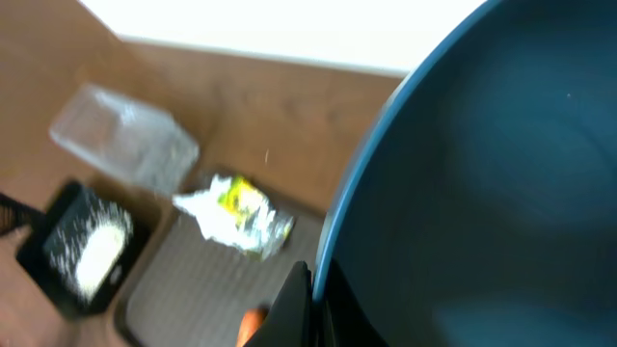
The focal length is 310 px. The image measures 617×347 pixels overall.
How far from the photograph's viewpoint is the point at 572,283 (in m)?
0.132

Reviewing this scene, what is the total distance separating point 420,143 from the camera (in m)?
0.107

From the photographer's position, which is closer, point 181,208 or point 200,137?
point 181,208

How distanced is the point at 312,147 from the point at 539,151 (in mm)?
402

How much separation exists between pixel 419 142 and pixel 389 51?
0.416 metres

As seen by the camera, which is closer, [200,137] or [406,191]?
[406,191]

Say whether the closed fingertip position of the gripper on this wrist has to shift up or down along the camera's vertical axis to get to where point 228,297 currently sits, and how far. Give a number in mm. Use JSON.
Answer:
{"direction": "down", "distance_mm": 149}

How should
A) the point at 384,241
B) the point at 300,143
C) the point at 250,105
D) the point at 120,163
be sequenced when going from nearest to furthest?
the point at 384,241, the point at 300,143, the point at 250,105, the point at 120,163

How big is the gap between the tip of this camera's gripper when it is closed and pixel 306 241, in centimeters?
35.9

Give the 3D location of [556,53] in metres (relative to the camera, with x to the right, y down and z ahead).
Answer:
(0.086, -0.041, 0.107)

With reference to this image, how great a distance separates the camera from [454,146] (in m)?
0.113

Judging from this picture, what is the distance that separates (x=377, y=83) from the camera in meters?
0.520

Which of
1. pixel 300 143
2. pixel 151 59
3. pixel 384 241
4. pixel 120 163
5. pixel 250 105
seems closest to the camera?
pixel 384 241

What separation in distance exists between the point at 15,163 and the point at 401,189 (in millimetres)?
1076

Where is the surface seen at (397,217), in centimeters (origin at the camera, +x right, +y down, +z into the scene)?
(3.3, 1.6, 11.2)

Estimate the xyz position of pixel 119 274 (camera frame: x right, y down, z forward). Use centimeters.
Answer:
(-32.6, 17.9, 54.2)

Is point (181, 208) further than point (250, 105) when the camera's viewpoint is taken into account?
No

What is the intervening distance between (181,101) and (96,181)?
9.99 inches

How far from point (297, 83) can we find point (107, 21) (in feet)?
2.260

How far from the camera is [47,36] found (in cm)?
80.8

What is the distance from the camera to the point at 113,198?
636 millimetres

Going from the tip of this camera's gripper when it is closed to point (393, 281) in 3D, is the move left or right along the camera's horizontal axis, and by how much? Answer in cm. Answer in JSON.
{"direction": "right", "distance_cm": 3.2}

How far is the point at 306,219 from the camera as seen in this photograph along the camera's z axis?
1.510 ft

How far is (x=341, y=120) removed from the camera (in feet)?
1.691

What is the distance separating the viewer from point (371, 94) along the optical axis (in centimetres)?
51.5

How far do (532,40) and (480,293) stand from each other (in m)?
0.097

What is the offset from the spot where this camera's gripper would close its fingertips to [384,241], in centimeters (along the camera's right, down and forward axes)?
(2.8, -1.0, 1.6)
